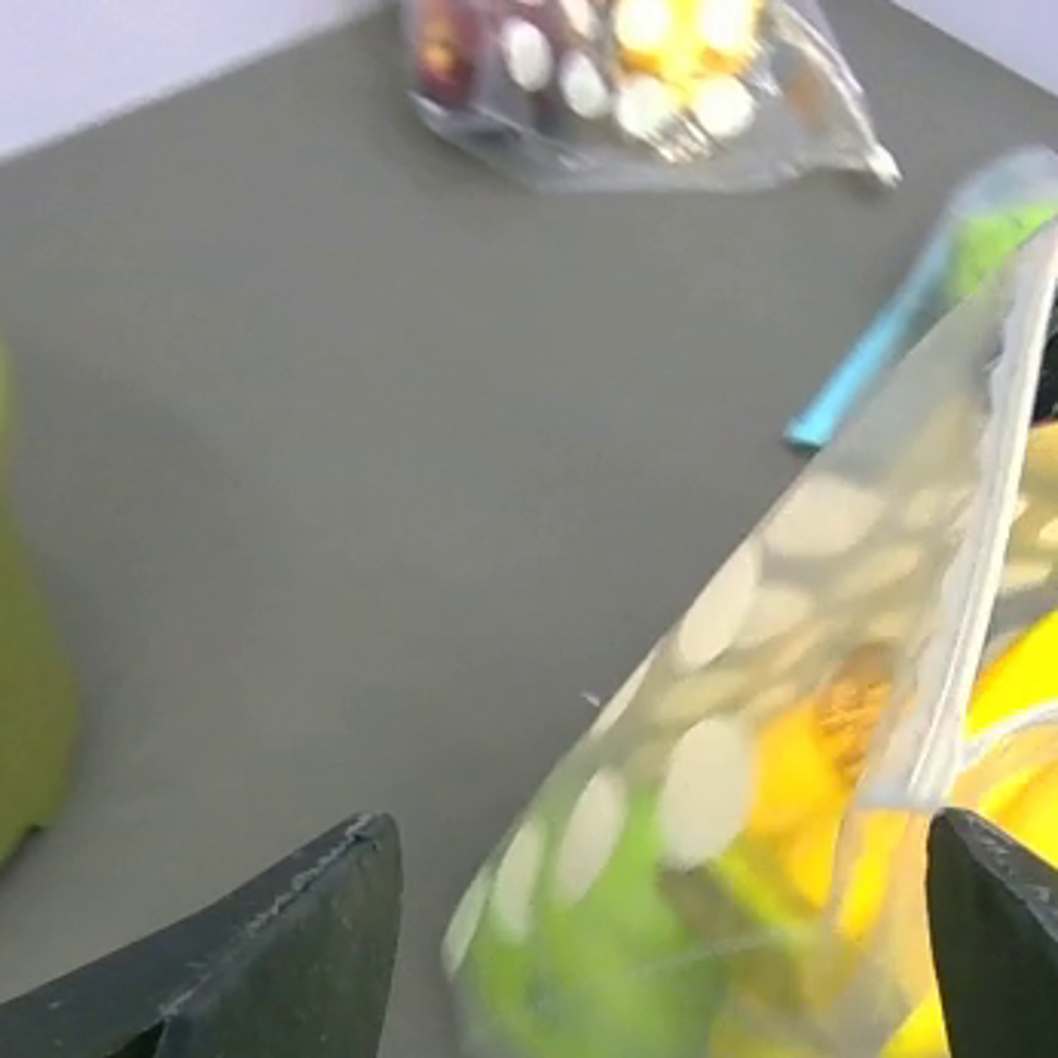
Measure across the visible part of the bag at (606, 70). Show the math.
Physical size ≈ 23.2 cm
Endpoints: (411, 70), (848, 70)
Size in pixels = 848 − 411 = 437 px
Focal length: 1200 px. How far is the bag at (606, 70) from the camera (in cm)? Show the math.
Depth = focal length × physical size ÷ size in pixels = 1200 × 23.2 ÷ 437 = 63.7 cm
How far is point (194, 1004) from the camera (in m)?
0.088
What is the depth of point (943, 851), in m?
0.139
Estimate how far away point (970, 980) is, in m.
0.126
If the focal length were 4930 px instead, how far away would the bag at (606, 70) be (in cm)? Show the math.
Depth = focal length × physical size ÷ size in pixels = 4930 × 23.2 ÷ 437 = 261.7 cm
